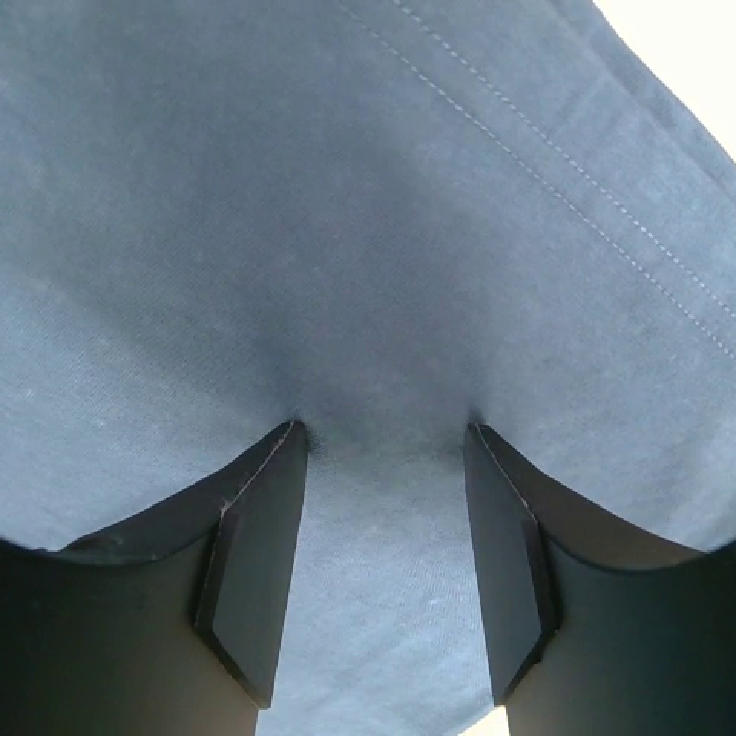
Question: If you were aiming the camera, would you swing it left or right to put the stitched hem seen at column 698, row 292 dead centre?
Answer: Right.

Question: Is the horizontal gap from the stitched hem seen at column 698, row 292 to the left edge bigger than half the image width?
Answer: Yes.

